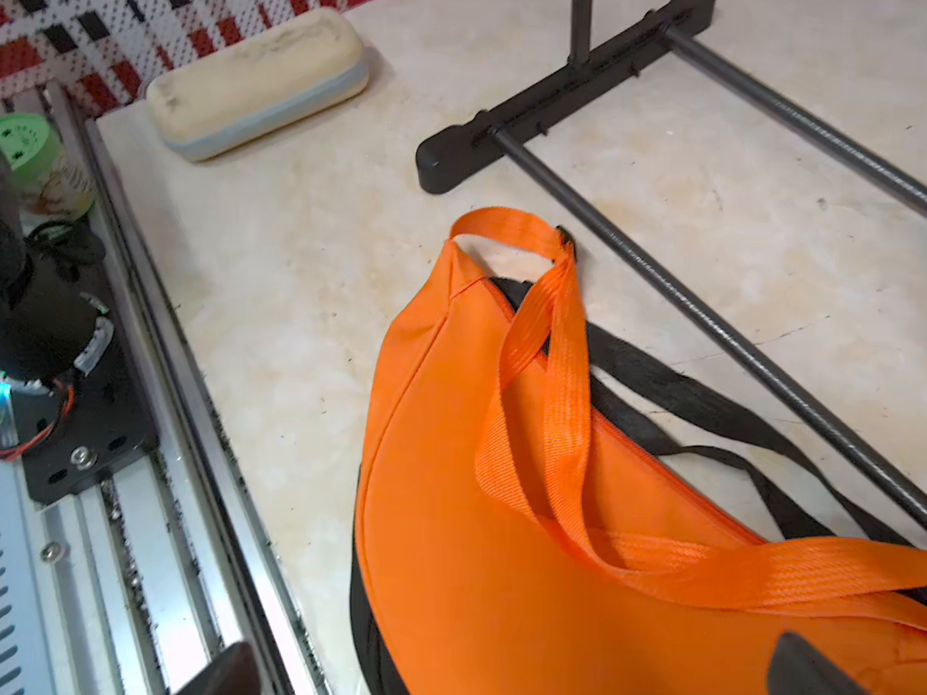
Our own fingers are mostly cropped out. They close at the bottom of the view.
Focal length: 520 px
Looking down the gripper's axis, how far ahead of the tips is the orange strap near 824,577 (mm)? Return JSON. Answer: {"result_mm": 106}
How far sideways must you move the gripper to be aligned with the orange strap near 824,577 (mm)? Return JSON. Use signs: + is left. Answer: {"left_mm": -139}
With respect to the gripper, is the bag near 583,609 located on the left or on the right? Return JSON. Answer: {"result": "right"}
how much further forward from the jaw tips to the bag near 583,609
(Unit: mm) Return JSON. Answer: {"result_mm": 107}
